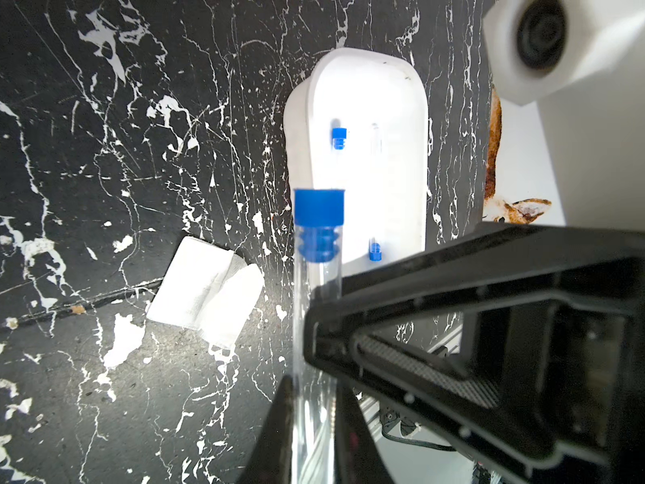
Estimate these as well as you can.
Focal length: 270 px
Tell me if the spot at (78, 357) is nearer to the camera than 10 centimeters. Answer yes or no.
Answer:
No.
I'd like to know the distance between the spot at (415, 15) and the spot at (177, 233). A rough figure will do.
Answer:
Around 39 centimeters, point to point.
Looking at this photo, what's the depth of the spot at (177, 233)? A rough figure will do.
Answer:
That's 22 centimeters.
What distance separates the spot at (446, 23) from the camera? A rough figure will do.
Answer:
Maybe 40 centimeters.
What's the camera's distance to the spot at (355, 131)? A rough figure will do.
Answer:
Looks like 32 centimeters.
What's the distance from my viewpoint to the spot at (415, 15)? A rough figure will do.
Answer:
36 centimeters from the camera.
